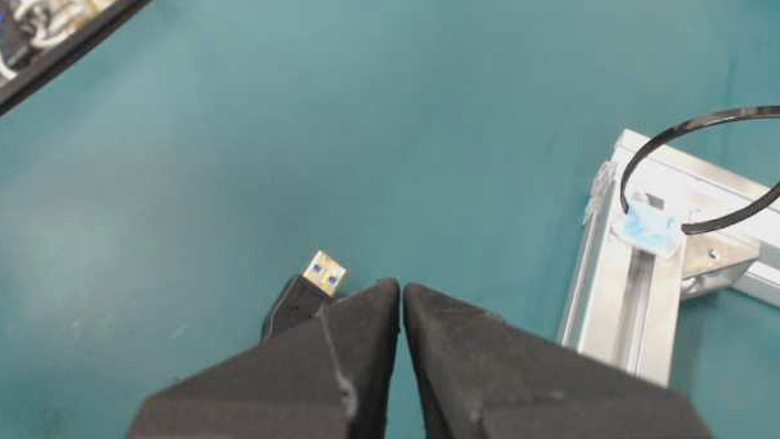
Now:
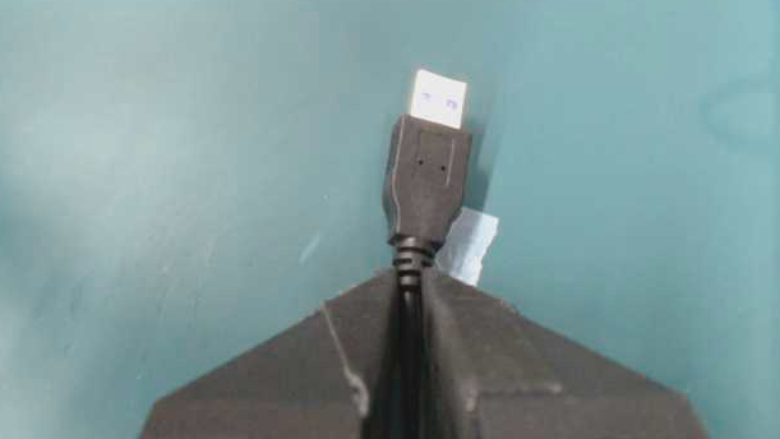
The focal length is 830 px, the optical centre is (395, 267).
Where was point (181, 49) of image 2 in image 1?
[143, 257]
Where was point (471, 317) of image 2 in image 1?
on the gripper
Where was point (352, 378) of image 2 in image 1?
on the gripper
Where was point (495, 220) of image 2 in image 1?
hidden
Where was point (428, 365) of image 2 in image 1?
moved
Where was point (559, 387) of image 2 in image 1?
on the gripper
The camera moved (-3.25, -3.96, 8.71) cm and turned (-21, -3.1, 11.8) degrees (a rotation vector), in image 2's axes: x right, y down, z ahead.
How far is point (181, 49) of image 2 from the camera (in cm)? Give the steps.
Same point in image 1: (143, 257)
Lens distortion: small
Without the rotation = (143, 257) rotated by (21, 3.1, -11.8) degrees = (148, -6)
Parallax in y = -6 − 49 = -55 px
Pixels from centre = -6 − 267 = -273 px
Depth = (focal length × move down − pixels from centre × move ahead) / parallax = (830 × (-3.96) − (-273) × 8.71) / (-55) = (-3286.8 − (-2377.83)) / (-55) = -908.97 / (-55) = 16.5 cm
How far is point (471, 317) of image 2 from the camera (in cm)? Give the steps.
Same point in image 1: it moves with the camera, so can't triangulate
Depth by eye ≈ 12.4 cm
